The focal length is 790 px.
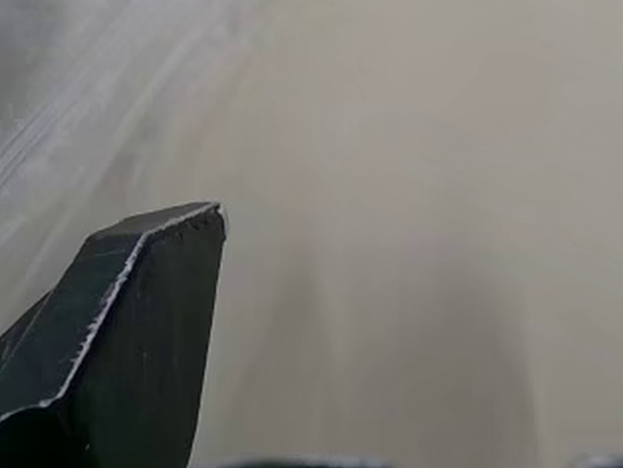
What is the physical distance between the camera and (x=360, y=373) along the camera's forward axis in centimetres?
12.3

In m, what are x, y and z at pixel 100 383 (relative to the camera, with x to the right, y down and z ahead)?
(-0.016, 0.012, 0.064)

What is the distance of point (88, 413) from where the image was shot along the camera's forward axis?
0.203 feet

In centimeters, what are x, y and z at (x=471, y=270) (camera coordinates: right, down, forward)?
(2.8, 0.6, 13.6)

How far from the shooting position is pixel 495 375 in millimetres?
123

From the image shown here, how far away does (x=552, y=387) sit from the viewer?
0.12m

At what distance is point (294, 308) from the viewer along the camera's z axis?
13.0 cm

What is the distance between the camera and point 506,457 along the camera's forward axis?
11.5 centimetres

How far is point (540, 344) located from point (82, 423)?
0.09 metres

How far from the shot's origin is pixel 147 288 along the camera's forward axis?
0.243 feet

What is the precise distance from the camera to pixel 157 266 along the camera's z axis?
77 millimetres

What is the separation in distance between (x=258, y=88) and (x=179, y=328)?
0.09 metres

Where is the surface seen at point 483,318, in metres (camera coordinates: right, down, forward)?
(0.029, 0.014, 0.129)

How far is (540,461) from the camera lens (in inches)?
4.50
